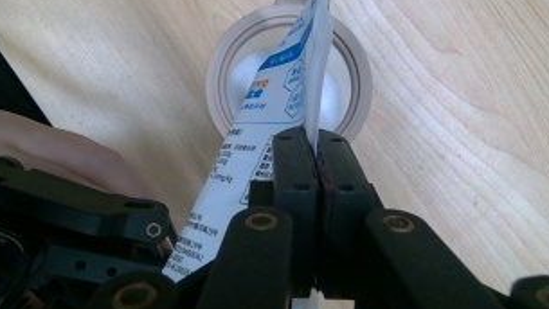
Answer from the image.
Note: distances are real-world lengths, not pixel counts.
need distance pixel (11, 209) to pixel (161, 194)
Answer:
7.0 inches
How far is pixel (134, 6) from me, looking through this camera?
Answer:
10.7 inches
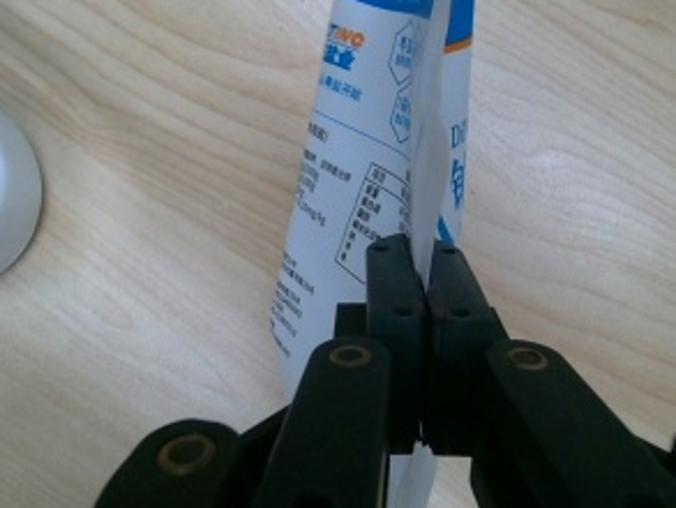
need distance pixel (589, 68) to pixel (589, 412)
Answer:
7.5 inches
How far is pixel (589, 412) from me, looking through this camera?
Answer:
2.3 inches
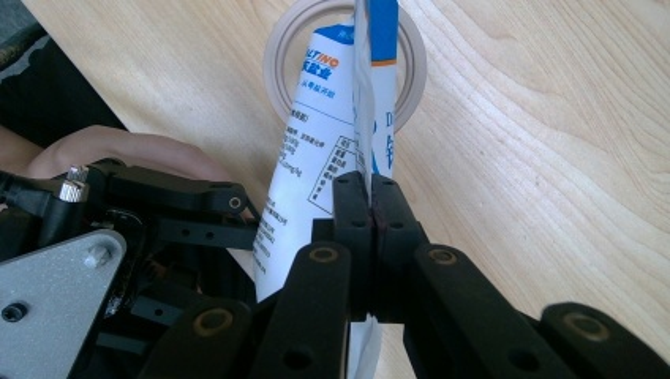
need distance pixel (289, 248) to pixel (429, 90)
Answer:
6.9 inches
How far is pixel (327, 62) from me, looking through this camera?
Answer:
4.8 inches
